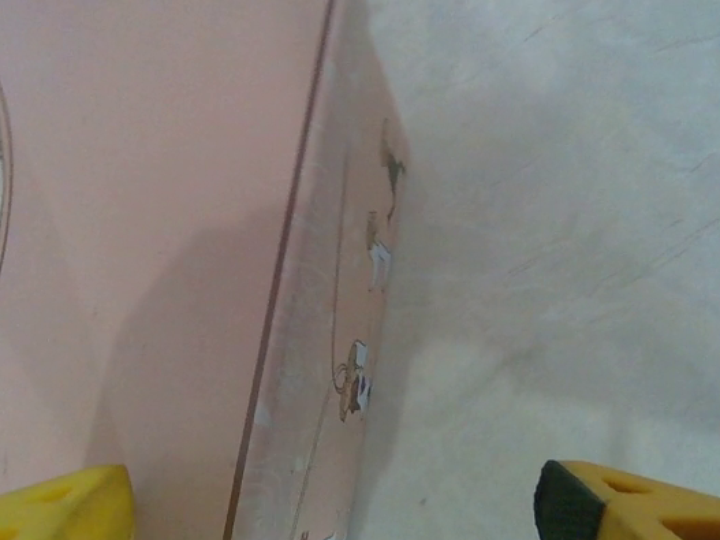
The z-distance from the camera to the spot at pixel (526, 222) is 171 millimetres.
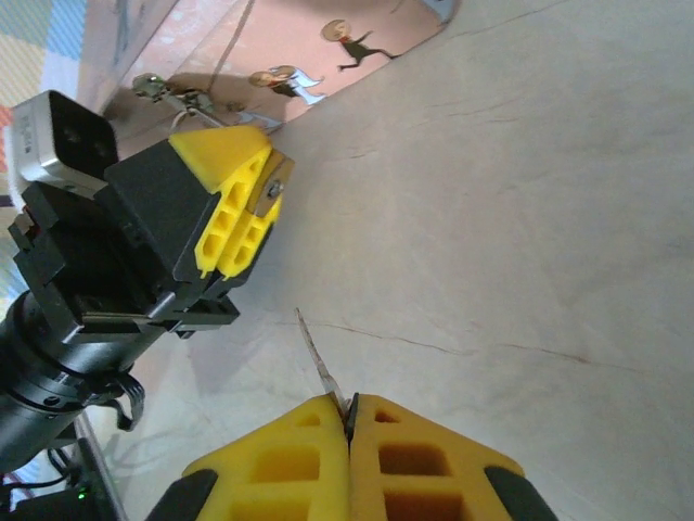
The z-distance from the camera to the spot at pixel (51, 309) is 151 millimetres.
